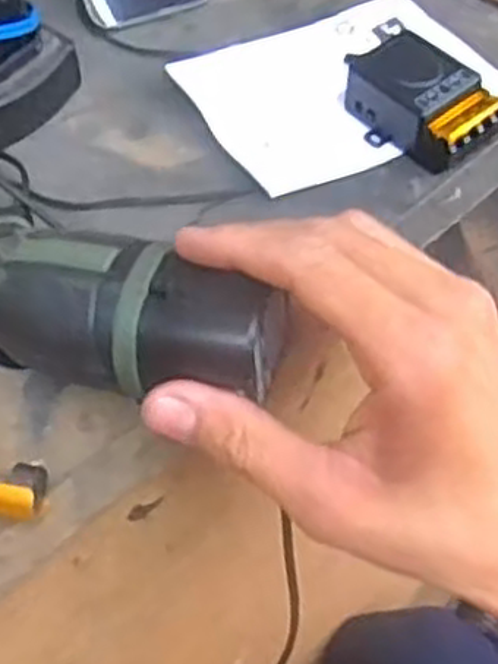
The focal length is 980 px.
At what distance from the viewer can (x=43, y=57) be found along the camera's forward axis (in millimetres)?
467

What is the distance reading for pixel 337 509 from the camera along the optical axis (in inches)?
12.22

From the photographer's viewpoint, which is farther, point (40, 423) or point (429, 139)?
point (429, 139)

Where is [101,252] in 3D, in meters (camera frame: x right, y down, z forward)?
(-0.050, -0.027, 0.336)

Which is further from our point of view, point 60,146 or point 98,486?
point 60,146

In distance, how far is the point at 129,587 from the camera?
40.3 centimetres

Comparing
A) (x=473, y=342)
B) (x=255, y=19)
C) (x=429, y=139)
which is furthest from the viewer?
(x=255, y=19)

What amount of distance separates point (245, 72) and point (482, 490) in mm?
260

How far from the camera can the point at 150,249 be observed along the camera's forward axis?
13.30 inches

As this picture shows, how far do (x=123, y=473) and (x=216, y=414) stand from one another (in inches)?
2.04

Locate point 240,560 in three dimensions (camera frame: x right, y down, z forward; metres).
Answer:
(-0.003, 0.108, 0.472)

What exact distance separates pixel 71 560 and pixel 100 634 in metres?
0.066

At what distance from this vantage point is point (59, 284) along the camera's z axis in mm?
328

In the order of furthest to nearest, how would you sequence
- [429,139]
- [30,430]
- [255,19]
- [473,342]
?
[255,19] > [429,139] > [30,430] > [473,342]

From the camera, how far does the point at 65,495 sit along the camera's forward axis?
345 mm

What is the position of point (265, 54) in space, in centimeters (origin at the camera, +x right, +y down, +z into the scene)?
(0.8, -14.1, 49.0)

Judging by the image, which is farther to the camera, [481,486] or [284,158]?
[284,158]

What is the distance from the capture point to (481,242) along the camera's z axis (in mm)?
460

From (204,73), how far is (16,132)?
94 mm

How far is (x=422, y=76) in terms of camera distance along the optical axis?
439 millimetres

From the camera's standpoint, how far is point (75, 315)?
1.076 feet

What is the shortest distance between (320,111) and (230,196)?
0.068 m

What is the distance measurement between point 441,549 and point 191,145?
0.237 metres
